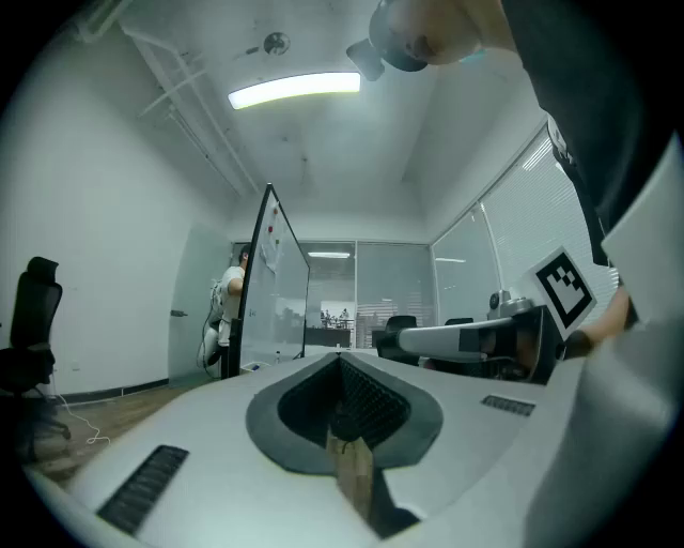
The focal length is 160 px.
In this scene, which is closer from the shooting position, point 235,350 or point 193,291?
point 235,350

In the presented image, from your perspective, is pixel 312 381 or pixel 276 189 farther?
pixel 276 189

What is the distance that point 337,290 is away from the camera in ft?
7.912

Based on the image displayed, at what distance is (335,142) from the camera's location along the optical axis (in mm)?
2110

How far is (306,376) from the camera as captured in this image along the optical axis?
0.232 feet

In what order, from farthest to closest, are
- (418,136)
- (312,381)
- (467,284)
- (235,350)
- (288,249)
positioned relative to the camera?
(418,136) > (467,284) > (288,249) > (235,350) > (312,381)

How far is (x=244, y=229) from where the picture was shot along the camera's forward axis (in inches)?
107.76

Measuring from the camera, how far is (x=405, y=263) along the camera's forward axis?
97.39 inches

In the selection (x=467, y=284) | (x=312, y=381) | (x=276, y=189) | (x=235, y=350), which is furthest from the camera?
(x=276, y=189)

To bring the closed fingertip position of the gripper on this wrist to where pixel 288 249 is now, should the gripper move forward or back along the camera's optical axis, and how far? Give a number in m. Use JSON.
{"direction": "forward", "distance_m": 0.845}

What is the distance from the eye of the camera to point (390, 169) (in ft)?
8.442

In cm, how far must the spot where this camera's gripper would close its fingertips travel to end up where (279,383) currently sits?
6.0

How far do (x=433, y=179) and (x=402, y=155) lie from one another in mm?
660

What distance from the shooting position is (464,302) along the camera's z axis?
5.587 feet

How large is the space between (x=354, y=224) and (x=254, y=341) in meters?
2.444

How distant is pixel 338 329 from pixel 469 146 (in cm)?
301.2

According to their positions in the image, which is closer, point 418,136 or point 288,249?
point 288,249

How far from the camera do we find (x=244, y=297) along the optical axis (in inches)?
19.01

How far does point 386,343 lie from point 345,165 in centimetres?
282.7

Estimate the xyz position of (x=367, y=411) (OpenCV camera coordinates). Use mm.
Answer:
(14, 72, 69)

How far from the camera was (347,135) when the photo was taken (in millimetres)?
1987

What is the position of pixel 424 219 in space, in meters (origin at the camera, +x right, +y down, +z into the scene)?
(1.527, -0.988, 2.645)

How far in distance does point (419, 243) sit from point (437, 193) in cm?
88.6

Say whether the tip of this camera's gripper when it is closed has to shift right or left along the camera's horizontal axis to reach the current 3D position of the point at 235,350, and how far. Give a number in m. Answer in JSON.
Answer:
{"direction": "left", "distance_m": 0.329}

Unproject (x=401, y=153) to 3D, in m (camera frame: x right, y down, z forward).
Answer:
(1.020, -2.032, 2.241)

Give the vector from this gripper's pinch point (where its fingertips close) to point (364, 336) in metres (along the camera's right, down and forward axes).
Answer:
(0.345, 0.851, 2.122)

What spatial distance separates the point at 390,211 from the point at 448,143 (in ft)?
4.689
